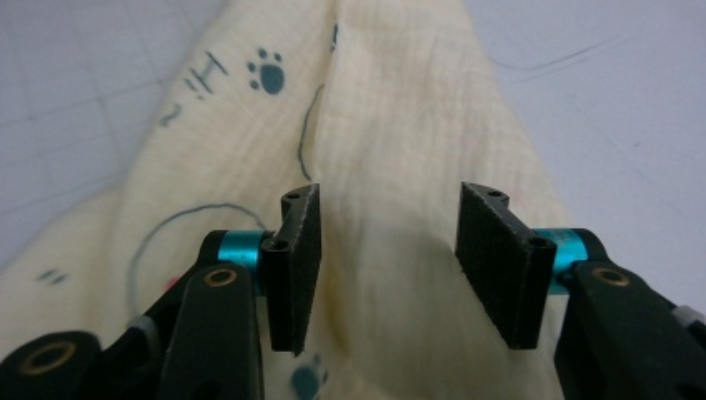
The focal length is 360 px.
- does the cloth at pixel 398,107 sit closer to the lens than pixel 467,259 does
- Nope
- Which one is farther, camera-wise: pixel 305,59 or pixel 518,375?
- Pixel 305,59
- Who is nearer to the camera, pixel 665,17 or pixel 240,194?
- Pixel 240,194
